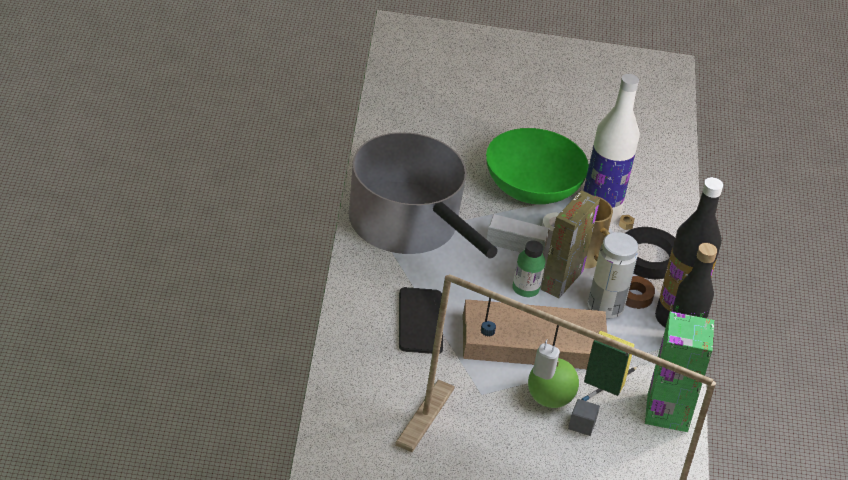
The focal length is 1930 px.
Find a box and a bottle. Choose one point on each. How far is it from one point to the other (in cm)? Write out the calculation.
Box: pixel (570, 244), depth: about 325.5 cm
Bottle: pixel (529, 270), depth: about 329.1 cm
Offset in the image plane: about 8.0 cm
Depth offset = 329.1 - 325.5 = 3.6 cm
Straight-line distance = sqrt(offset in the image plane^2 + depth offset^2) = sqrt(8.0^2 + 3.6^2) = 8.8 cm
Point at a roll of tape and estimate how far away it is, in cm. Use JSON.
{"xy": [643, 297], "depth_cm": 333.7}
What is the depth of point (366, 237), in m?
3.386
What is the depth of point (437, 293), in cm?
330.1
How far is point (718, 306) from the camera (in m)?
4.545
